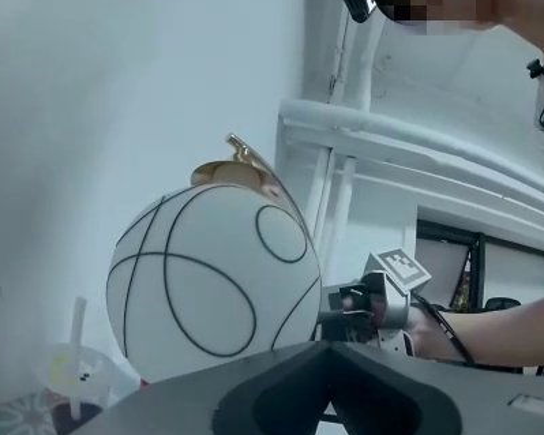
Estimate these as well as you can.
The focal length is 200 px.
Estimate the distance between the camera and the surface at <424, 120>. (Unit: meters)

1.51 meters

Camera distance of the surface at <311, 191> in meters?

1.38 meters

Can you tell if the surface at <329, 314> is closer to the camera than the surface at <481, 273>? Write 1 for yes and 0 for no.

1

